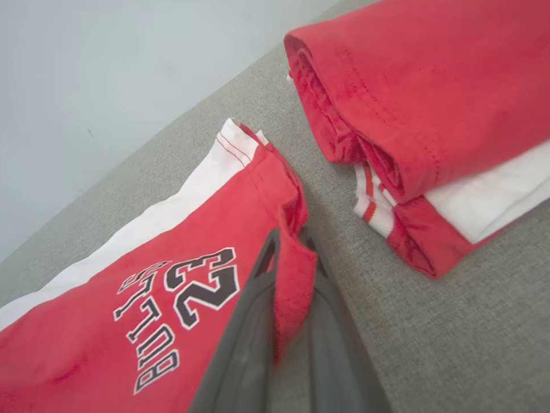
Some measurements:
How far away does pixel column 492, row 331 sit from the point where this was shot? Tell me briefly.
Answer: The depth is 88 mm.
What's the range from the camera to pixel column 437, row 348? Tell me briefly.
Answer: Roughly 92 mm.
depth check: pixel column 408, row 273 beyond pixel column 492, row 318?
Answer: Yes
